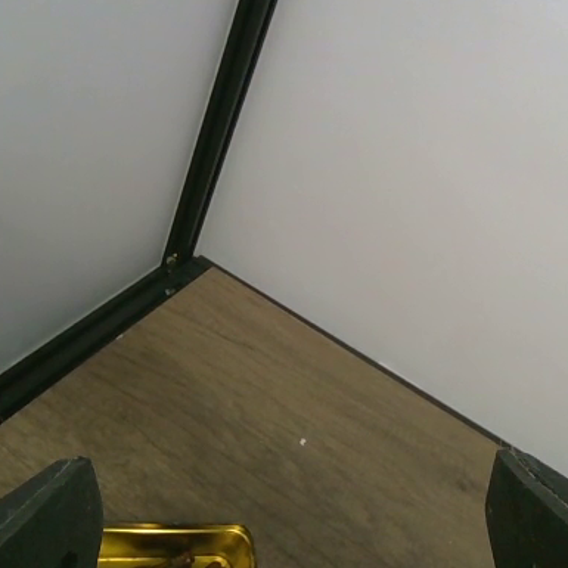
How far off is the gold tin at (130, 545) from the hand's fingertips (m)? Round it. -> About 0.36 metres.
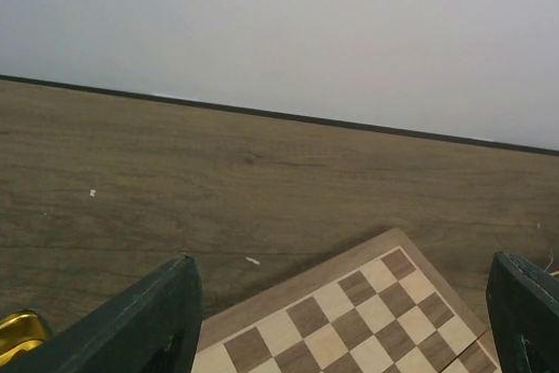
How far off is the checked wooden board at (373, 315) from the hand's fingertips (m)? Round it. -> About 0.34 metres.
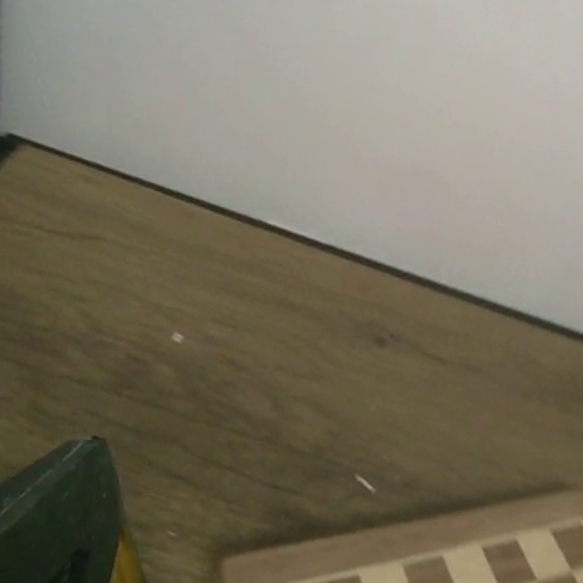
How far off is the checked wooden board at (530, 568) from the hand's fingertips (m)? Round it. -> About 0.42 metres.
